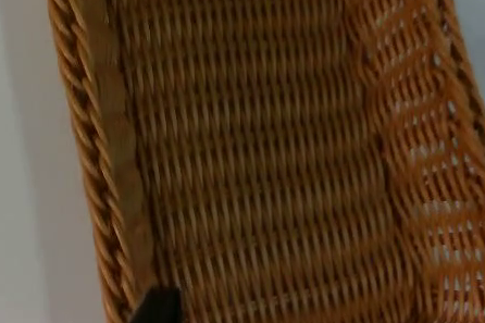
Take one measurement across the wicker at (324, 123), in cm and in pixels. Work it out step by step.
Actual size ~ 18.5 cm
Opposite edges: (84, 170), (477, 94)
Apparent size = sqrt((477 - 84)**2 + (170 - 94)**2) = 400 px
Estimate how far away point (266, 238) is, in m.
0.333
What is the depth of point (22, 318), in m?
0.312
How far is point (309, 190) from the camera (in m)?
0.340
